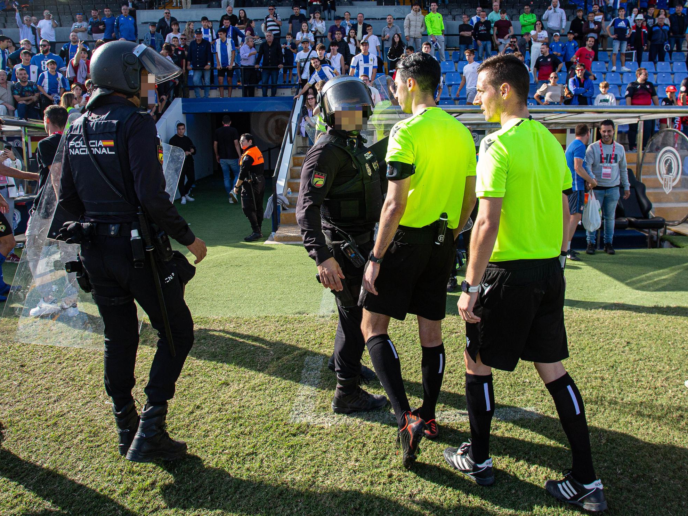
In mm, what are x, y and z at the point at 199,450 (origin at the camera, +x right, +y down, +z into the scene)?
(-776, 1034, 2702)

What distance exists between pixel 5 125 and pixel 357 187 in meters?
7.31

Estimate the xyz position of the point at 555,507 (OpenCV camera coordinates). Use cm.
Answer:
(94, 111, 223)

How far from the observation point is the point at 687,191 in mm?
8264

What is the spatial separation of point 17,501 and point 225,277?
152 inches

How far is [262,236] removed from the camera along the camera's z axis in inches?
351

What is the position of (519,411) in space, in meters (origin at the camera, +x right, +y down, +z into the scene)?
(1.05, 0.91, 3.01)

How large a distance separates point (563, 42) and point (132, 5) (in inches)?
587

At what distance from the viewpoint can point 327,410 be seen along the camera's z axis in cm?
307

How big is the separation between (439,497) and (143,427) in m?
1.50

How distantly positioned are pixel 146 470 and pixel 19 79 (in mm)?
12235

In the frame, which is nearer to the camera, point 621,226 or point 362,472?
point 362,472

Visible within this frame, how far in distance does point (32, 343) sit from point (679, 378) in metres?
4.58

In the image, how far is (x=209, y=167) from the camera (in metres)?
17.4

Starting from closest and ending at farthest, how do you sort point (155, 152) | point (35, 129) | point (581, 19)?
point (155, 152), point (35, 129), point (581, 19)

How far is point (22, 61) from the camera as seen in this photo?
1248cm

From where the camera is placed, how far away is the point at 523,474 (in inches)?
96.5

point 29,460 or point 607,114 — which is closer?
point 29,460

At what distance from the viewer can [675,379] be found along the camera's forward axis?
3.34m

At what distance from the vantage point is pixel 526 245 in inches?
85.9

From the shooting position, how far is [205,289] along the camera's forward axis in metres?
5.68

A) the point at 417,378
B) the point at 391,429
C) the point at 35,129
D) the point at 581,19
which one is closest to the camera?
the point at 391,429
